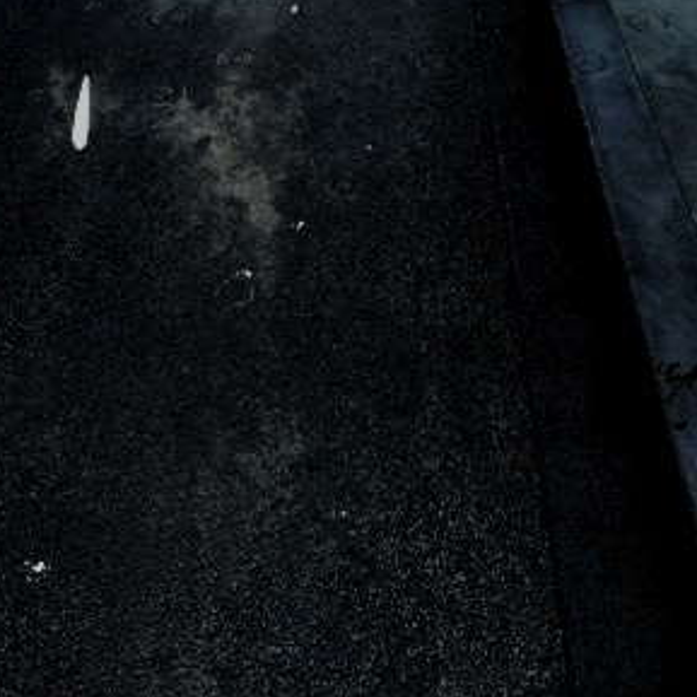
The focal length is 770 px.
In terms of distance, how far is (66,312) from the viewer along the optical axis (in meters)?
3.80

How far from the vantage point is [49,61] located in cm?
518

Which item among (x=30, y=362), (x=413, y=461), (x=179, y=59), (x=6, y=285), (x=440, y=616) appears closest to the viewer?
(x=440, y=616)

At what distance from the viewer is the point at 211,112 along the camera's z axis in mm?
4750

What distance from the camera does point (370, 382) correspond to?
3.57 meters

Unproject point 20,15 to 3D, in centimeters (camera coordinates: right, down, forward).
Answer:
(-267, -271, 561)

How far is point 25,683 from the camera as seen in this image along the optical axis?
2.83 m

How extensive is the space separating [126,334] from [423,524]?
1.60 m

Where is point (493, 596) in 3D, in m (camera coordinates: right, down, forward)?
(0.46, 0.83, 3.06)

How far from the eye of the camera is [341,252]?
402cm

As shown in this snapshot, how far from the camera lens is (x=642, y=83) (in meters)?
4.35

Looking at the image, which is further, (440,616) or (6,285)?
(6,285)

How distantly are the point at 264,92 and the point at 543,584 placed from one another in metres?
3.25

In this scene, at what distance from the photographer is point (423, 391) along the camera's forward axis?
3542mm

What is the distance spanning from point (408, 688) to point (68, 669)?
46.2 inches

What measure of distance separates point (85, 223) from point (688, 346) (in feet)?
9.72

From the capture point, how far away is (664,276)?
353 centimetres

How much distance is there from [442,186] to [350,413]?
1499mm

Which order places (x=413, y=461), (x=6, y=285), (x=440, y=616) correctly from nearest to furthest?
(x=440, y=616)
(x=413, y=461)
(x=6, y=285)

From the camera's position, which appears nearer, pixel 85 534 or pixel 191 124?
pixel 85 534

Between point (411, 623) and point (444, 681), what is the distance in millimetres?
194

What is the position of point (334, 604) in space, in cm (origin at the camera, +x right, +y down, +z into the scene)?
(-8, 88, 303)

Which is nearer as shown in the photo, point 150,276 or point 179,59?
point 150,276
